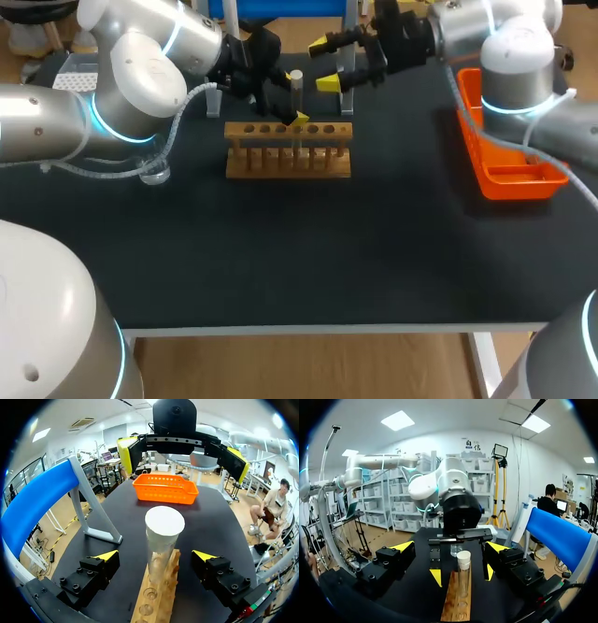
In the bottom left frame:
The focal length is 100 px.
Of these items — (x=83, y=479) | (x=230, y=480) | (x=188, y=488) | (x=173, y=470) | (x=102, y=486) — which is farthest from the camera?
(x=230, y=480)

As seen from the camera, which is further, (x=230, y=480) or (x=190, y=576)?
(x=230, y=480)

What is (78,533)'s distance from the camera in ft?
1.017

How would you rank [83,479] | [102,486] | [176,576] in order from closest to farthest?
[83,479], [176,576], [102,486]

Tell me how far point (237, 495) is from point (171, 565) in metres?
3.275

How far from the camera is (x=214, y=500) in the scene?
0.476 m

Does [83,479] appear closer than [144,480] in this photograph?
Yes

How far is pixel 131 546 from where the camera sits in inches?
11.11

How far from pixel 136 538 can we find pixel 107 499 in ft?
1.029

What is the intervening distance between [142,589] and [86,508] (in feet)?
7.210

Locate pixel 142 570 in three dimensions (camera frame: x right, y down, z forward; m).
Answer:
(-0.031, 0.141, 0.227)

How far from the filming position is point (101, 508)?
0.223m

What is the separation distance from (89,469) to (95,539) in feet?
4.198

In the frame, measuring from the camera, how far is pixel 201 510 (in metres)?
0.409

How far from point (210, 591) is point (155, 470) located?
12.269 feet

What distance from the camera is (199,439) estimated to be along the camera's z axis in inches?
4.18

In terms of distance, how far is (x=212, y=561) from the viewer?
6.1 cm

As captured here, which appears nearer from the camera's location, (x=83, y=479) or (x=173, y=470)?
(x=83, y=479)

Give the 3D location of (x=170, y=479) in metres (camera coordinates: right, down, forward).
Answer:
(0.088, -0.195, 0.504)

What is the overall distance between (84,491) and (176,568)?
0.278 meters

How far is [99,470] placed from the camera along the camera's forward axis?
5.319ft

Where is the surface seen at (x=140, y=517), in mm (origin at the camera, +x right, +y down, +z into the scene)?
(-55, 6, 381)

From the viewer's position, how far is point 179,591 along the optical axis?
18.1cm
